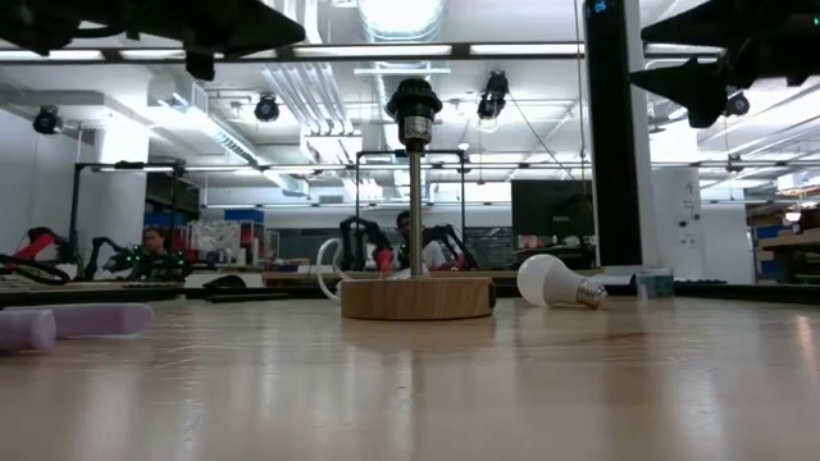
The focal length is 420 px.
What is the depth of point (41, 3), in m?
0.30
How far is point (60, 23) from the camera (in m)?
0.35
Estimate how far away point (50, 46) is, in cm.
35.4
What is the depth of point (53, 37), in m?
0.35
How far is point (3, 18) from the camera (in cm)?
32.1
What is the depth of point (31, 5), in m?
0.30
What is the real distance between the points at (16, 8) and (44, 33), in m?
0.07
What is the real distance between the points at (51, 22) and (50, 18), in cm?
0.3
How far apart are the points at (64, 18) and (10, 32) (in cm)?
3.9
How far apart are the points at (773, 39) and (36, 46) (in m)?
0.64
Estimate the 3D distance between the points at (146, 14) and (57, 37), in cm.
9.3
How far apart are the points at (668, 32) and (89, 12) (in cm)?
48.4
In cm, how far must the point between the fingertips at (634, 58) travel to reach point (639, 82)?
3.2
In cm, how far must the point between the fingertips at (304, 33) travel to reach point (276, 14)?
3.3
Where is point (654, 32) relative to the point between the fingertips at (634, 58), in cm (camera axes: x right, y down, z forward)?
-0.2, -0.9, -3.6
